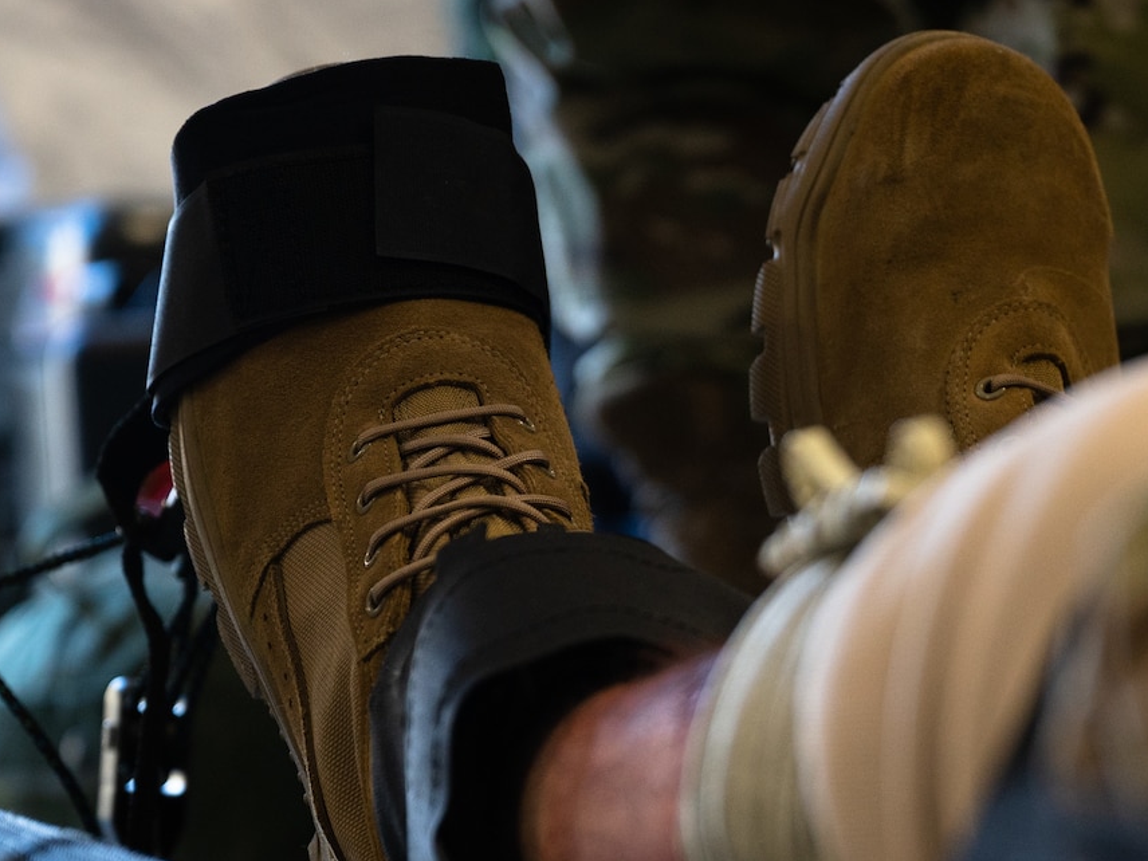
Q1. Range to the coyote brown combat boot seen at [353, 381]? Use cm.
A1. 106.2 cm.

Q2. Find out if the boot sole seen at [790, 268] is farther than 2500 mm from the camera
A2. No.

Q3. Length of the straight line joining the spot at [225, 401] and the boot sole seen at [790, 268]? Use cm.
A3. 20.5 cm.

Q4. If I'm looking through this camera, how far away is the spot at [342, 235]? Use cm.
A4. 105.6 cm.

